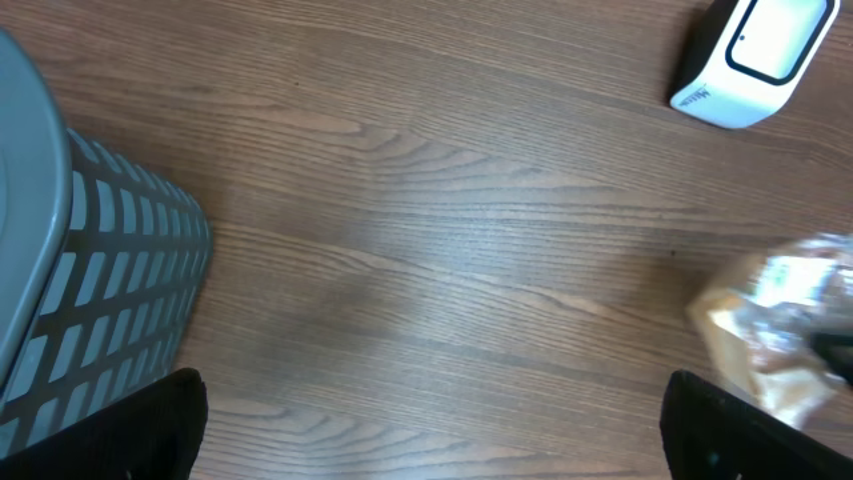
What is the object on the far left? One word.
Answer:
Basket
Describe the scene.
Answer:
The camera looks down on a brown wood-grain surface, with two dark gripper fingers at the bottom edge. A blue-grey plastic basket with slotted sides is on the left, and a small white and black device is at the top right. A blurry, shiny, clear and tan item is on the right.
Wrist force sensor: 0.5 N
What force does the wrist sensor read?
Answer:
The wrist force sensor reads 0.5 N.
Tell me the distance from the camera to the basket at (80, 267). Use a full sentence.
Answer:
In this image, the depth of the basket at (80, 267) is roughly 19.4 centimeters.
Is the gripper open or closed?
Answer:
The gripper is open.
